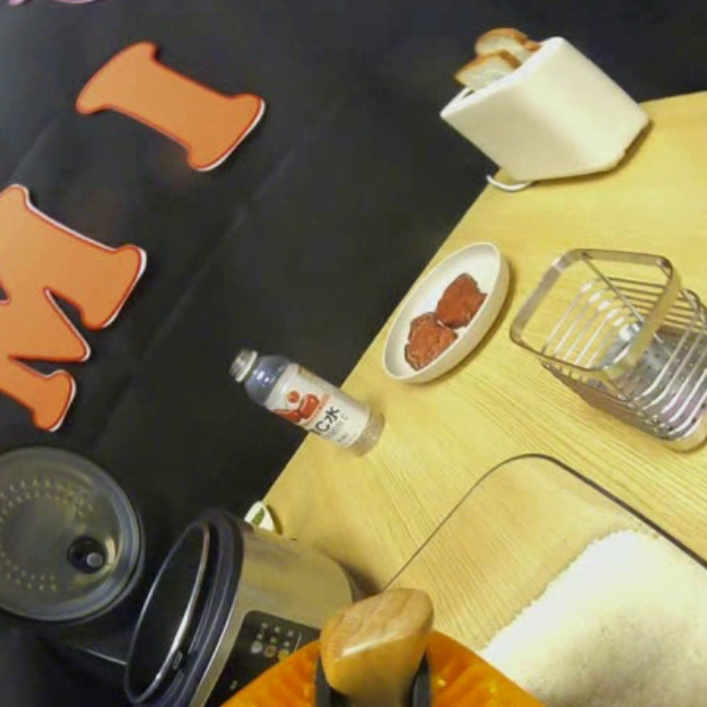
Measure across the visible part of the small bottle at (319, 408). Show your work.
True size ≈ 19.2 cm
Endpoints: (235, 359), (375, 441)
Size in the image = √((375 - 235)² + (441 - 359)²) = 162 px
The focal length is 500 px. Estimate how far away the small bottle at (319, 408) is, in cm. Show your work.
Distance from the camera = focal length × true size / size in the image = 500 × 19.2 / 162 = 59.3 cm
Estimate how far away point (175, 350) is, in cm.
74.9
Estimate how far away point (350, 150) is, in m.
0.69
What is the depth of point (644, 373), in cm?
21.7
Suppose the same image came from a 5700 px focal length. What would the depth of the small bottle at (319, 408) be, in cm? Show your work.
Distance from the camera = focal length × true size / size in the image = 5700 × 19.2 / 162 = 675.6 cm
